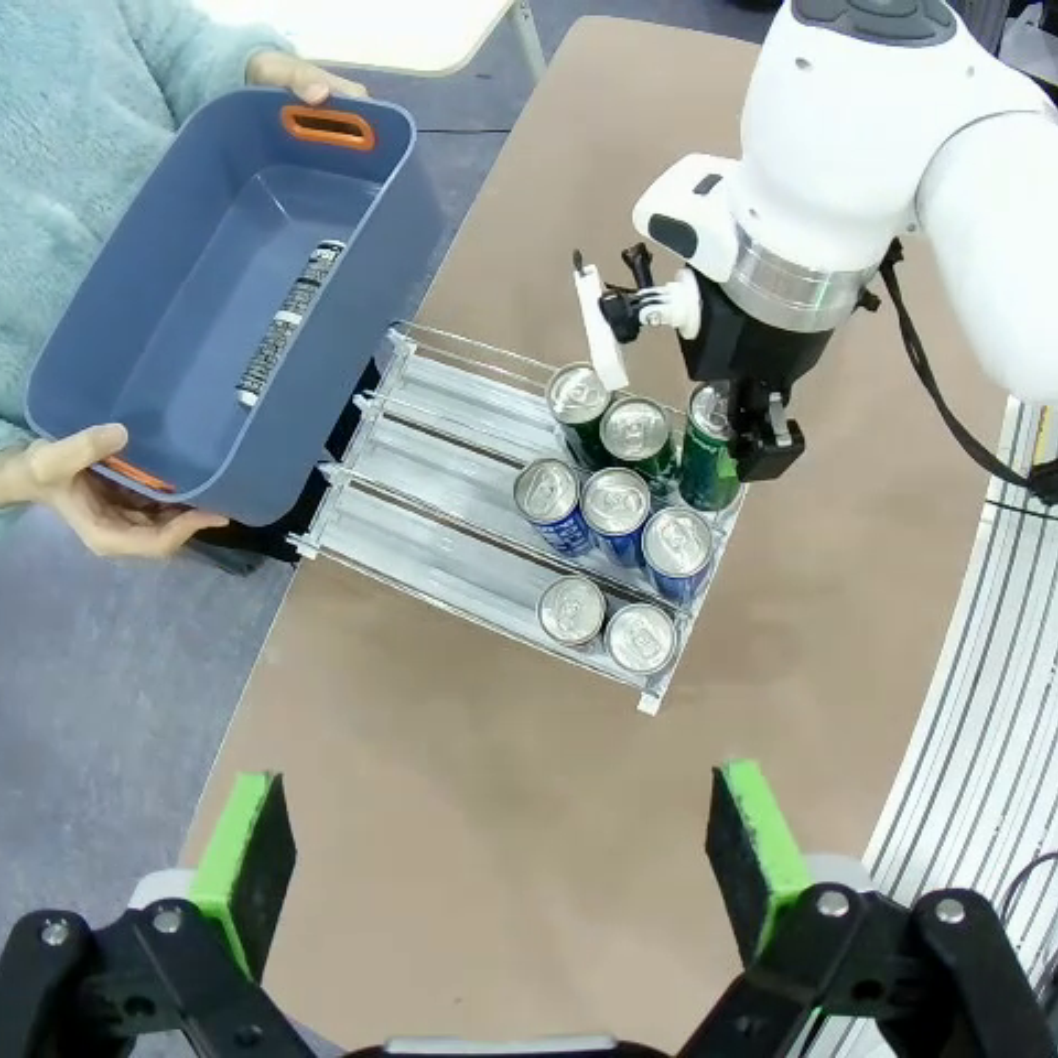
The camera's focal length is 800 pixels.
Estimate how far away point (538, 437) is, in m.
0.743
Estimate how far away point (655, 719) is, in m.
0.669
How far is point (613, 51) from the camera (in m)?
0.843
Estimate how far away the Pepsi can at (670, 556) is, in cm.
57.5
